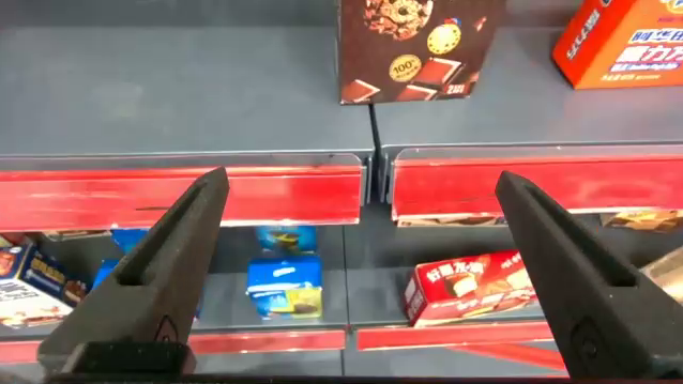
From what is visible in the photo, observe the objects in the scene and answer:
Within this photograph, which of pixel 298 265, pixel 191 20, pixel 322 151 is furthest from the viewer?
pixel 298 265

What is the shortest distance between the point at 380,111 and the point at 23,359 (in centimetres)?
67.7

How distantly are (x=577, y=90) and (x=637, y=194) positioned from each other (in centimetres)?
8.0

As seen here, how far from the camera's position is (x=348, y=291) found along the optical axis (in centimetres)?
58.5

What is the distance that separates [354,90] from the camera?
0.737 ft

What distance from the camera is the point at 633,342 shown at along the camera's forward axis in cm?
6.7

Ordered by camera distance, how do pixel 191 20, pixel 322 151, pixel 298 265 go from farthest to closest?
pixel 298 265, pixel 191 20, pixel 322 151

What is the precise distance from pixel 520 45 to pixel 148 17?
0.308 meters

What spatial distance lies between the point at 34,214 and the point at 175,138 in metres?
0.100

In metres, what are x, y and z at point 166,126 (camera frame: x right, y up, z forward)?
(-0.112, 0.042, 0.222)

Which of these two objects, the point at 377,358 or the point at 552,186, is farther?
the point at 377,358

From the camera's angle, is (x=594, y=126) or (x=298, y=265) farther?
(x=298, y=265)

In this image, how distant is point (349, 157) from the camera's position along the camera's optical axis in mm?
204

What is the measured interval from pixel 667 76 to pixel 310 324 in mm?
508

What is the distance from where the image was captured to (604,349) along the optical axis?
7.4cm

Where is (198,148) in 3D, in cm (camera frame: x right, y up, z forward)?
(-8.8, 2.7, 21.3)

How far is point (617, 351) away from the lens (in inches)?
2.80

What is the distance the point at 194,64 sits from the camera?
0.258 meters

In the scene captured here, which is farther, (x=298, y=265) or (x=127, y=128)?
(x=298, y=265)

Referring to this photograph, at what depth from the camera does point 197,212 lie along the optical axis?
9.8 centimetres

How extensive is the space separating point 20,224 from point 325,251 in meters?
0.450

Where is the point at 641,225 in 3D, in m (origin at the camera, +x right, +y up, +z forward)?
(0.544, -0.060, 0.630)

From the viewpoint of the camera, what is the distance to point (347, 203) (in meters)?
0.222
